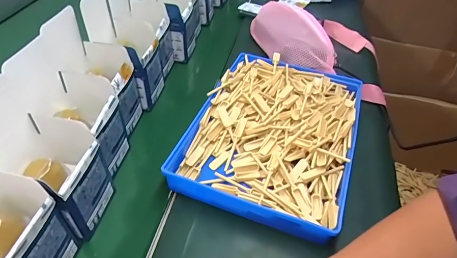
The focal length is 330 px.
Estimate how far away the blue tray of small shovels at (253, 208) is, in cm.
51.4
